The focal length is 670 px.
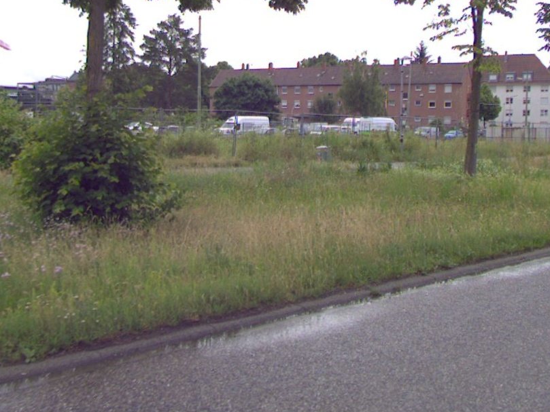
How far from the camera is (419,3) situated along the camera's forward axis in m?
17.8

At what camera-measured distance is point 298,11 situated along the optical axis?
1051cm

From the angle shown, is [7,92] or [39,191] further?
[7,92]

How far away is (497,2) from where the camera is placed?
15.6m

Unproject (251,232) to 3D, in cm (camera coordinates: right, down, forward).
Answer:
(-30, 30, 821)

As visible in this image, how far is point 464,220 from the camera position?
1006cm

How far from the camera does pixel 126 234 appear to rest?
26.7ft

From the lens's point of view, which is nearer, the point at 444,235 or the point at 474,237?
the point at 444,235

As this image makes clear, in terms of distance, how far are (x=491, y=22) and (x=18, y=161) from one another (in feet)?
38.0

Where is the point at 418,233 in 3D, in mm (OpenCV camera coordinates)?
(1786, 314, 8767)

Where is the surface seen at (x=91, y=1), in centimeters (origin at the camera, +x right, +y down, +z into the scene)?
(-260, -278, 914)

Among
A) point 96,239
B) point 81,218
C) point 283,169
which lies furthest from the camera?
point 283,169

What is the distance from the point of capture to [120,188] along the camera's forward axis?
910cm

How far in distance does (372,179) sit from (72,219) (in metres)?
10.2

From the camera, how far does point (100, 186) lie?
28.0 ft

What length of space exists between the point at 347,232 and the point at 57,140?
153 inches

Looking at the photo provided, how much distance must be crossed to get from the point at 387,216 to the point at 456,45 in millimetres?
8259

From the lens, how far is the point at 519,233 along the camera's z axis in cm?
946

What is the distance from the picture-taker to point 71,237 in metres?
7.78

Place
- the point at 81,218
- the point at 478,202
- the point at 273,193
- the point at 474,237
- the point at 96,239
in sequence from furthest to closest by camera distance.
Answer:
the point at 273,193 → the point at 478,202 → the point at 474,237 → the point at 81,218 → the point at 96,239

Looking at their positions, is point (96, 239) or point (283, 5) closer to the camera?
point (96, 239)

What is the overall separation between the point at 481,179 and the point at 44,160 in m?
10.6

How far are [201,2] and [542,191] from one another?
7417 mm
